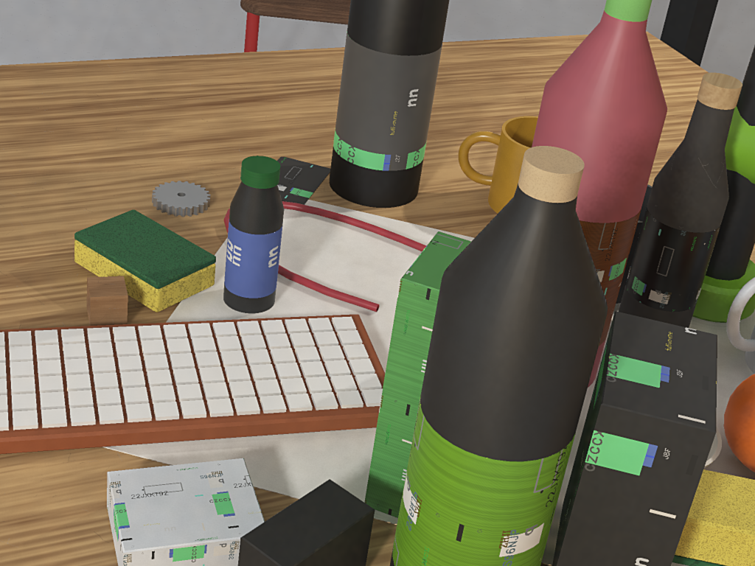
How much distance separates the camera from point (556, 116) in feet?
2.932

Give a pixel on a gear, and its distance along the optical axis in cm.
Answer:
(181,198), 116.9 cm

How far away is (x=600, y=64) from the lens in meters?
0.875

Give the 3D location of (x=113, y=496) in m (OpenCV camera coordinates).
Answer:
(-0.164, 0.133, 0.798)

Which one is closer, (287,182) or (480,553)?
(480,553)

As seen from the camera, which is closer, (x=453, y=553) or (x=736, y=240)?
(x=453, y=553)

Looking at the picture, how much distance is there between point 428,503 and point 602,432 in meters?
0.107

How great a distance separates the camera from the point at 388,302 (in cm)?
108.0

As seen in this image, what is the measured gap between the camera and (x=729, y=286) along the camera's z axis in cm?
110.6

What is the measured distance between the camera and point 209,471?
828mm

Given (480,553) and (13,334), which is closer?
(480,553)

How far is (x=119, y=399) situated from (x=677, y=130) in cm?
81.3

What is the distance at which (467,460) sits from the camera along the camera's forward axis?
2.236 feet

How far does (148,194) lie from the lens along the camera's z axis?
118.6cm

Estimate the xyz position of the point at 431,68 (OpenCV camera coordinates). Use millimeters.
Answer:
(49, -194, 1164)

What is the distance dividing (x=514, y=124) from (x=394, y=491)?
51.0 cm

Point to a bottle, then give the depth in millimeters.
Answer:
(504, 379), 650 millimeters

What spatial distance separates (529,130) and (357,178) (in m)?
0.183

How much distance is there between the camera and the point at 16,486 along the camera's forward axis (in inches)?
32.93
